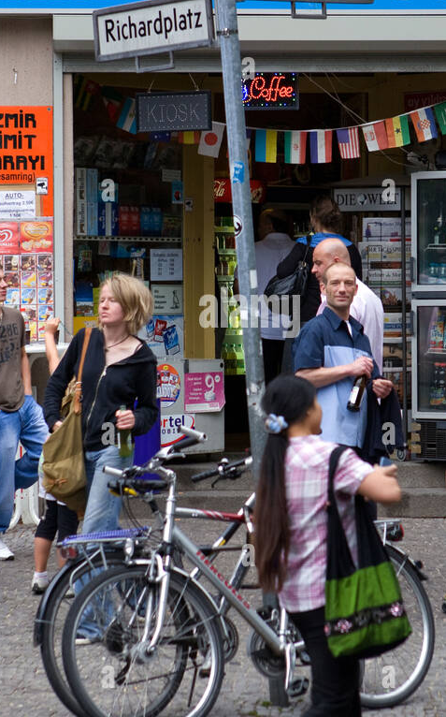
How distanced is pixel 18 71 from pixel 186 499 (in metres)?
3.62

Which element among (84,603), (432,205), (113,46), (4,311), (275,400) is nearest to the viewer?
(275,400)

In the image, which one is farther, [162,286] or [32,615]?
[162,286]

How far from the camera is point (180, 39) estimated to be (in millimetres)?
6979

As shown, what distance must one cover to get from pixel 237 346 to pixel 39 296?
2.77 metres

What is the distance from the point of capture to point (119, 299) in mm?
7885

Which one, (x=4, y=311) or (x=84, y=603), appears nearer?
(x=84, y=603)

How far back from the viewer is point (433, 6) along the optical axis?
11774 mm

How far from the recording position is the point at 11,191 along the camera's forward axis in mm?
11834

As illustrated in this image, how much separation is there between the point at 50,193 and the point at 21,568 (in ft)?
10.4

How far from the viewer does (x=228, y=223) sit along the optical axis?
14.1m

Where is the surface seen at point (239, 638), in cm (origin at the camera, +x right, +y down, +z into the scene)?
(7, 120, 652)

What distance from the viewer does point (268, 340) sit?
42.2 feet

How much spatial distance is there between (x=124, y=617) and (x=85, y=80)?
24.1 ft

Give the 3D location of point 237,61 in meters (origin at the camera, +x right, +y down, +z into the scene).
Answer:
(0.07, -1.36, 6.95)

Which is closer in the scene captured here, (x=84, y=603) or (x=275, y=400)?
(x=275, y=400)

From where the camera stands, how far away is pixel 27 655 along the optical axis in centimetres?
768

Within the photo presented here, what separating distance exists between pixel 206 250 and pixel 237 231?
270 inches

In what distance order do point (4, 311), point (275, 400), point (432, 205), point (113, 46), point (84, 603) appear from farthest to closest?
point (432, 205) → point (4, 311) → point (113, 46) → point (84, 603) → point (275, 400)

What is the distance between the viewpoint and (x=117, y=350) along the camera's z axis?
26.2ft

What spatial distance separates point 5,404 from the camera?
33.5 feet

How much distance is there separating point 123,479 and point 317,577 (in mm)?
1483

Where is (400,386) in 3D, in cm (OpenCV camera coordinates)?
(158, 24, 1343)
